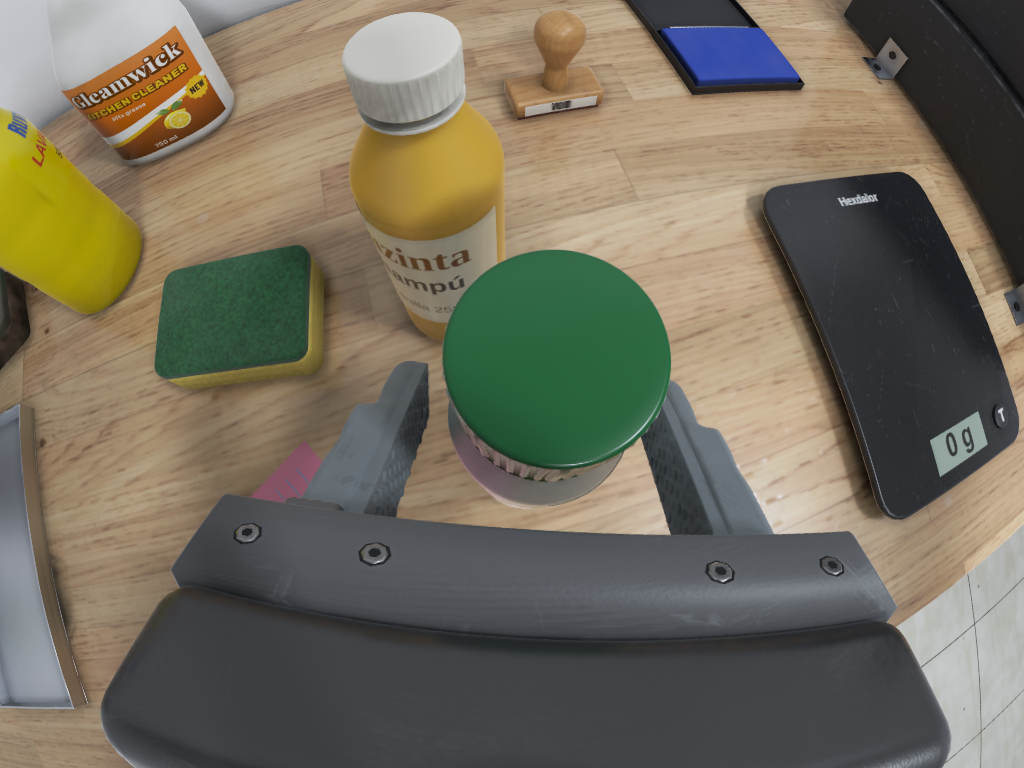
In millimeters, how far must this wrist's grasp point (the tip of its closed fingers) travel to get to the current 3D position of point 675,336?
141

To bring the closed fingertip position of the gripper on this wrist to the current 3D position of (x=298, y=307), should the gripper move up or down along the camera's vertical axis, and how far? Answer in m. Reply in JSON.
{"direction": "up", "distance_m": 0.043}

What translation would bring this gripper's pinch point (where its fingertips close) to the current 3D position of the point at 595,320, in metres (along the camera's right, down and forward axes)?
(0.006, -0.015, -0.076)

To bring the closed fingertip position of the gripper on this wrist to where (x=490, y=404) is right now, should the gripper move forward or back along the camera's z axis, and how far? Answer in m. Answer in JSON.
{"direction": "back", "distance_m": 0.080}

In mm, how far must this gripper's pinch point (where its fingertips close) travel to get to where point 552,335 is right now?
78

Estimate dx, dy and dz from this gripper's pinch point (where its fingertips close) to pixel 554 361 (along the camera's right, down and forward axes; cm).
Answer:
(-0.1, -0.8, -7.8)

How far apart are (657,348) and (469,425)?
0.035 m

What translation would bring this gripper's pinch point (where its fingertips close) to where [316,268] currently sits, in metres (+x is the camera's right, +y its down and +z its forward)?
(-0.115, -0.068, 0.101)

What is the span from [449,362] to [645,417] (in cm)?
3.4

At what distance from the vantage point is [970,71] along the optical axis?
0.254 m

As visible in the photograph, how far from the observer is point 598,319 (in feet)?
0.288

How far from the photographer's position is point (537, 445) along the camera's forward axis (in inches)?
3.24

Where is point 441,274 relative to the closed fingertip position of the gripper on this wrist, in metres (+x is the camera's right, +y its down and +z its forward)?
(-0.035, -0.046, 0.026)

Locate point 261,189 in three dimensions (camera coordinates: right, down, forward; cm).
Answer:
(-16.6, -12.9, 29.8)

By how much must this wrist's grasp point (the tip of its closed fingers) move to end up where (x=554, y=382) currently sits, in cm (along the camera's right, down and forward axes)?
(-0.1, -0.5, -7.9)

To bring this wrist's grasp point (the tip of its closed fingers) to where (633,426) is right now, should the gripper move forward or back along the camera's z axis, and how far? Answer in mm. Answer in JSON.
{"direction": "back", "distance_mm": 80}

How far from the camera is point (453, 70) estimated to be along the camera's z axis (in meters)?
0.116

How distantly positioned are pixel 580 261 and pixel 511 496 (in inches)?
2.56

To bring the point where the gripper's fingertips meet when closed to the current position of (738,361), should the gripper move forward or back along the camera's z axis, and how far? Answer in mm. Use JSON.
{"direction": "forward", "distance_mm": 108}

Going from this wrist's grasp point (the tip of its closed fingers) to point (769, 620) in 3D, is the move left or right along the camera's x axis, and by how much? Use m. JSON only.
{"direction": "right", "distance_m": 0.027}
